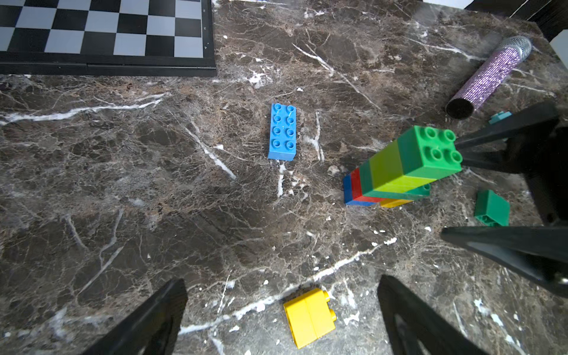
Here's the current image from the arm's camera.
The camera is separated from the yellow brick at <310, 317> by 7.2 in.
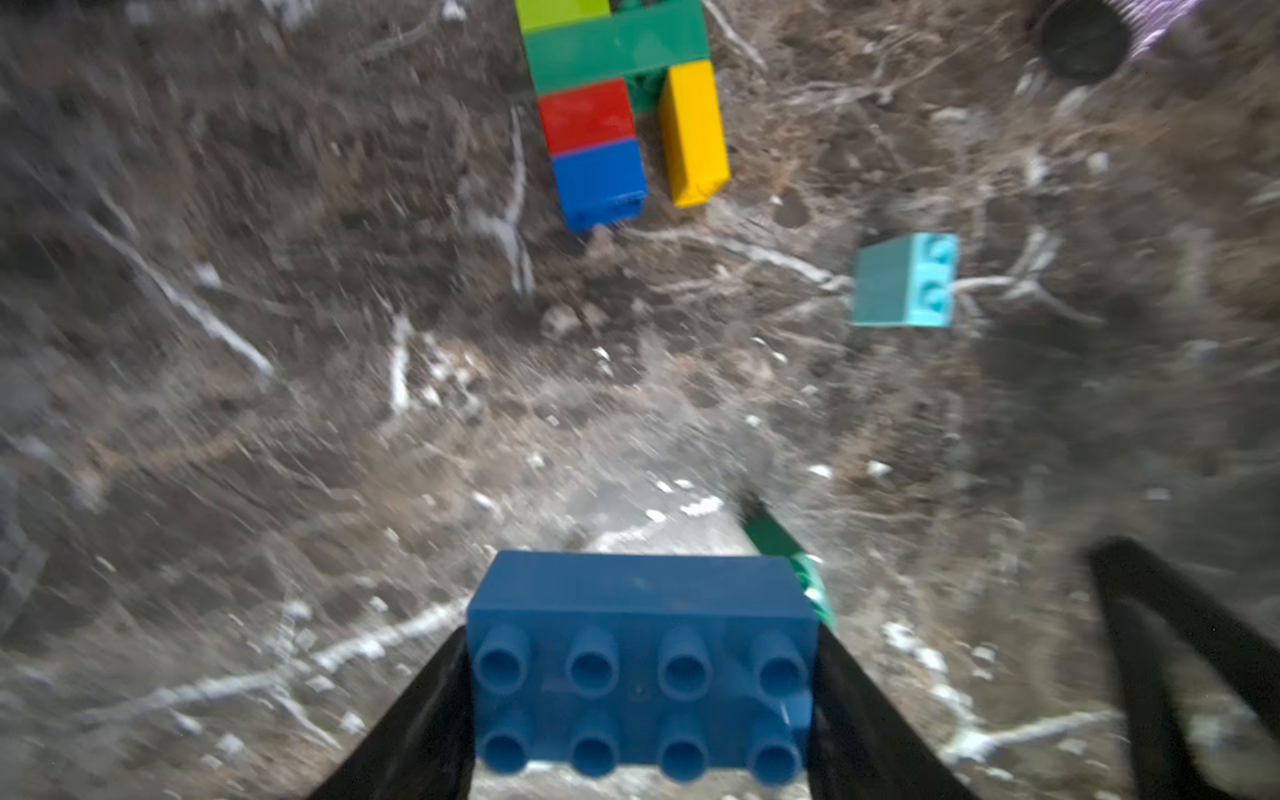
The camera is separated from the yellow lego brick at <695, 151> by 6.4 in.
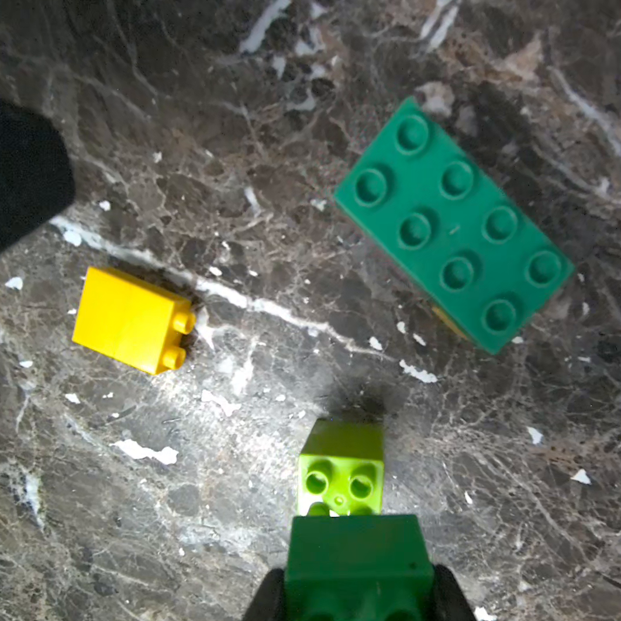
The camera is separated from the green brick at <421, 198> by 4.3 in.
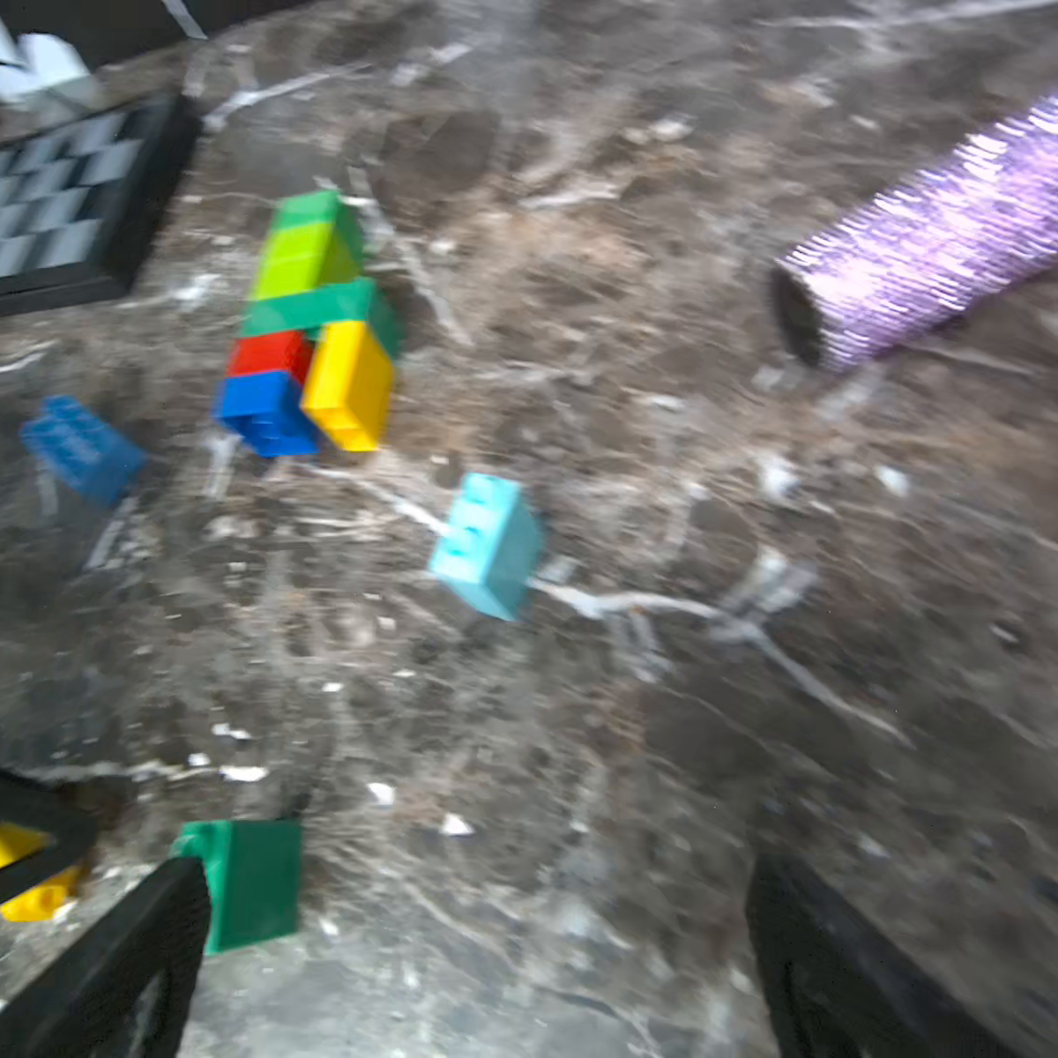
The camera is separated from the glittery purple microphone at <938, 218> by 6.5 in.
